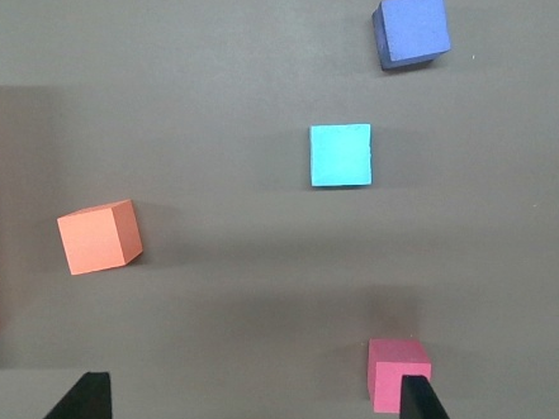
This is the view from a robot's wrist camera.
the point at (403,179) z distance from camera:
21.6 in
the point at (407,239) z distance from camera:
22.0 in
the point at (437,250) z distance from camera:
22.0 in
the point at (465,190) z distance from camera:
21.5 in
